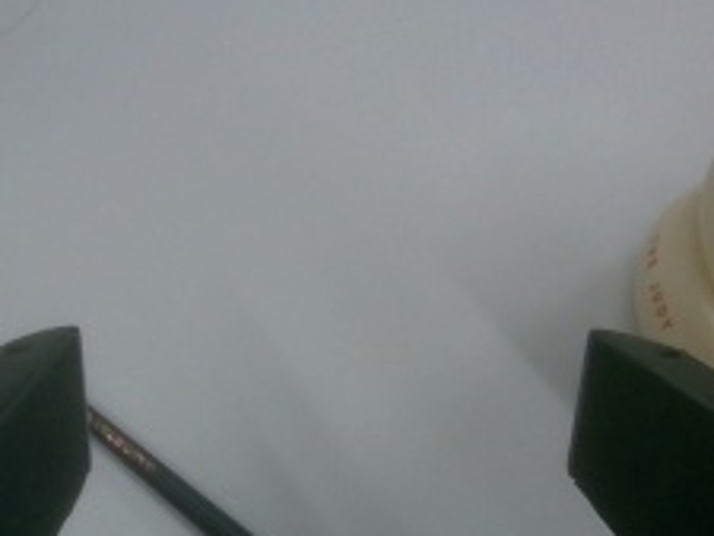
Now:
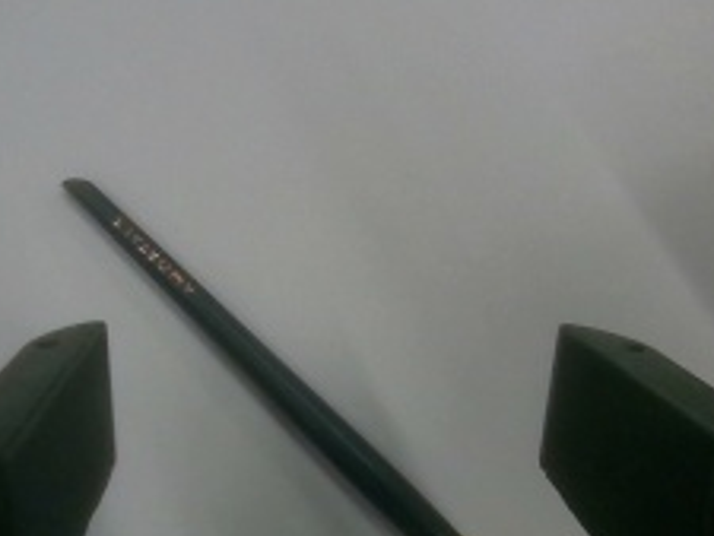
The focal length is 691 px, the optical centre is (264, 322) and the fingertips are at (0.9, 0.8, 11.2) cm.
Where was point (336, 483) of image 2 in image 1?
out of view
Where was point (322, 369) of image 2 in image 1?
[271, 527]
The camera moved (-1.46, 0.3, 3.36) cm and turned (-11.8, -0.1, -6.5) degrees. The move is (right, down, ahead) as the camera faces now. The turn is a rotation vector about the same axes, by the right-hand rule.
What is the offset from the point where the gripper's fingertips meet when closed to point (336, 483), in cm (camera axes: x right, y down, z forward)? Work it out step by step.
Match in image 1: out of view, so can't triangulate
Estimated depth ≈ 13.6 cm
Right of the camera = (x - centre x) · depth / focal length = (336 - 264) · 13.6 / 691 = 1.4 cm
Down from the camera = (y - centre y) · depth / focal length = (483 - 322) · 13.6 / 691 = 3.2 cm
Offset = (right, down, depth) - fingertips = (1.4, 3.2, 13.6) - (0.9, 0.8, 11.2) = (0.5, 2.4, 2.4) cm
Between the fingers? no
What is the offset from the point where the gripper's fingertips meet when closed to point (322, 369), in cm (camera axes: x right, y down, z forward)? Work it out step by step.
Match in image 1: (271, 527)
Lens distortion: small
Without the rotation = (271, 527) rotated by (11.8, 0.1, 6.5) degrees = (257, 379)
Disparity in x = 257 - 322 = -65 px
Pixels from centre = 257 - 264 = -7 px
Depth = (focal length · move right - pixels from centre · move ahead) / disparity = (691 · (-1.46) - (-7) · 3.36) / (-65) = (-1008.86 - (-23.52)) / (-65) = -985.34 / (-65) = 15.2 cm
Right of the camera = (x - centre x) · depth / focal length = (322 - 264) · 15.2 / 691 = 1.3 cm
Down from the camera = (y - centre y) · depth / focal length = (369 - 322) · 15.2 / 691 = 1.0 cm
Offset = (right, down, depth) - fingertips = (1.3, 1.0, 15.2) - (0.9, 0.8, 11.2) = (0.4, 0.2, 4.0) cm
Between the fingers? no
